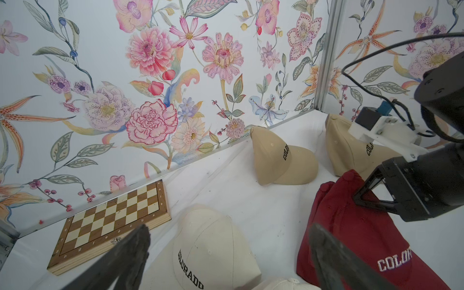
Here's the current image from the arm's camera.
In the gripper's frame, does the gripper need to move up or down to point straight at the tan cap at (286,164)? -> down
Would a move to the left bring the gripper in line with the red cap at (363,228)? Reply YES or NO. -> NO
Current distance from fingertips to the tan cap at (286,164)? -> 411 millimetres
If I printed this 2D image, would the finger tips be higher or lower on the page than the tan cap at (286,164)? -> lower
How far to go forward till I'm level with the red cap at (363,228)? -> 104 millimetres
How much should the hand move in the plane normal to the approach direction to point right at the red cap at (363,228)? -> right: 206 millimetres, down: 136 millimetres
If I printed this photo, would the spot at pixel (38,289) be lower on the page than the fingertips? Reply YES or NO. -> YES
